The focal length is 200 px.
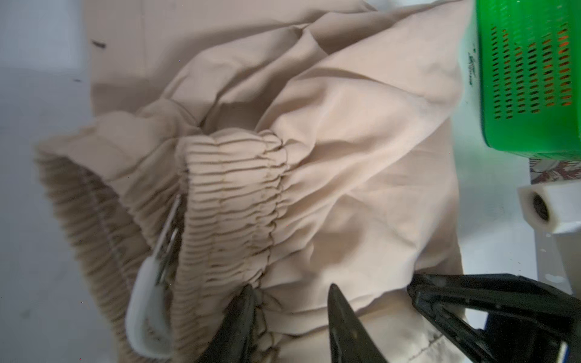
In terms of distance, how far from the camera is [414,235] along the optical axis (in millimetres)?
147

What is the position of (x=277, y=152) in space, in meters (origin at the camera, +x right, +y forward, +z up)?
(-0.005, 0.091, 0.010)

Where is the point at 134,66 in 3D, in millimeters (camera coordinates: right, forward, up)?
(-69, 91, 46)

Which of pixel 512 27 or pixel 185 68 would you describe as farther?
pixel 512 27

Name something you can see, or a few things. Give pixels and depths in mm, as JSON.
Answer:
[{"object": "green basket", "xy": [528, 79], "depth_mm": 262}, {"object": "beige shorts", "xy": [345, 158], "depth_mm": 107}]

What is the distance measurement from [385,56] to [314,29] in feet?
0.154

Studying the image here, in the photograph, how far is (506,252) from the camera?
343 millimetres

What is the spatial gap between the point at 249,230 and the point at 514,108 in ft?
1.271

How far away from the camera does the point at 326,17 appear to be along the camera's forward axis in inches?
5.24

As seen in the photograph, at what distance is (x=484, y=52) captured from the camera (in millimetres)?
309

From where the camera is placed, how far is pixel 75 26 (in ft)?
0.272

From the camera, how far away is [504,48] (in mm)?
285

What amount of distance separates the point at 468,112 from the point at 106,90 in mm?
393

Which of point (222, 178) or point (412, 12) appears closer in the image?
point (222, 178)

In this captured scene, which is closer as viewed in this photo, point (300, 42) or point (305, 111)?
point (305, 111)

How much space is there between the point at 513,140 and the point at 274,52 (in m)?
0.362

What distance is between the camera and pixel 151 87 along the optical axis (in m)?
0.093

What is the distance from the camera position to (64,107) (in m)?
0.081
